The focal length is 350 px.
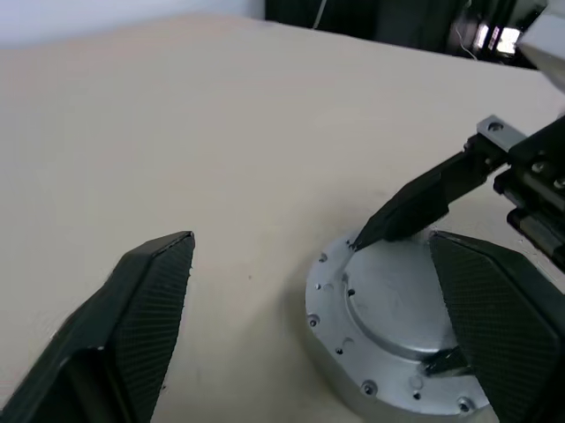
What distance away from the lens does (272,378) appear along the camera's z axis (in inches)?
6.13

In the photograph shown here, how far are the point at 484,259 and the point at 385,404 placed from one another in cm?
8.4

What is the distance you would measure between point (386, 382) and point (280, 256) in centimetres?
9.6

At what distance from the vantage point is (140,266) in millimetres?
72

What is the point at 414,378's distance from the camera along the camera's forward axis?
13.6 cm

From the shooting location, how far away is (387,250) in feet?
0.57

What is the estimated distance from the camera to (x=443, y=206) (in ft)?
0.58

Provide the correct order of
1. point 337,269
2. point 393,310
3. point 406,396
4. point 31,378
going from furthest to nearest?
point 337,269, point 393,310, point 406,396, point 31,378

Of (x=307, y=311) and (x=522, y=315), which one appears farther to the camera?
(x=307, y=311)

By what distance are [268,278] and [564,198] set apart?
142 millimetres

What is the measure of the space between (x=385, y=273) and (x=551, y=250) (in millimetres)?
74

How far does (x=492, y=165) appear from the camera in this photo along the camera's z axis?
162mm

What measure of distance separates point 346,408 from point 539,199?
129 millimetres

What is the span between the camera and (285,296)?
0.19 m

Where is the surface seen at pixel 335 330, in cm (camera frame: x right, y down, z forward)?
(2.3, 5.2, 15.1)

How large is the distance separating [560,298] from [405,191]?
0.11 m

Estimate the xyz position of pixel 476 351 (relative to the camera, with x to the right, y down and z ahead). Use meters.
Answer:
(0.044, 0.032, 0.078)

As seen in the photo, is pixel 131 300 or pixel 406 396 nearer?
pixel 131 300

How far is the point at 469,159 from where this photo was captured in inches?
6.54

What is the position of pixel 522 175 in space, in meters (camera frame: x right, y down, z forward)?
(0.105, -0.016, 0.151)

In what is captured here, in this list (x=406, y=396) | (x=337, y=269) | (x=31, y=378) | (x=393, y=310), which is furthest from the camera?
(x=337, y=269)

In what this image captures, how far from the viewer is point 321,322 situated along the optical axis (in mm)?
154
